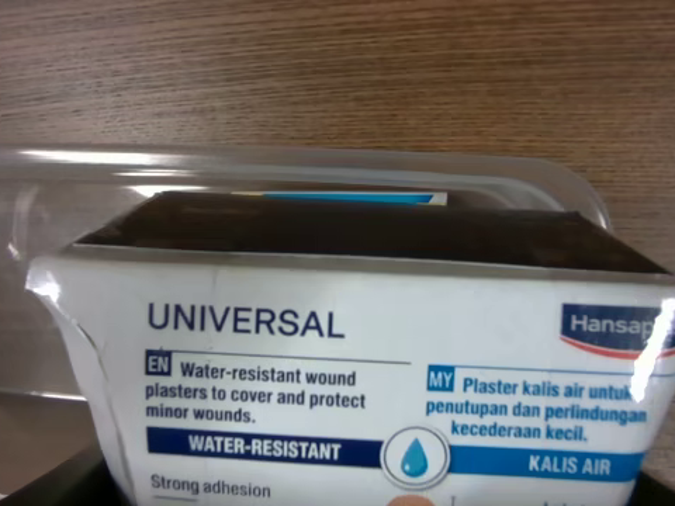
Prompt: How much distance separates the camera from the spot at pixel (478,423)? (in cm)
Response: 5.5 centimetres

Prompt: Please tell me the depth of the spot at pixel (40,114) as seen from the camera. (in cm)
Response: 21.9 centimetres

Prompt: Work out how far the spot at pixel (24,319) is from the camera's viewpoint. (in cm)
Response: 23.9 centimetres

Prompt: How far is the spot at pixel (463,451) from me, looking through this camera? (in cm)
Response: 5.6 centimetres

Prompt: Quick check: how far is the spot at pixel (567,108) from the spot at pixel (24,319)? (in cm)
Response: 27.7 centimetres

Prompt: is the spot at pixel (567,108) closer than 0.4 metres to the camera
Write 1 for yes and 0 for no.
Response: 1

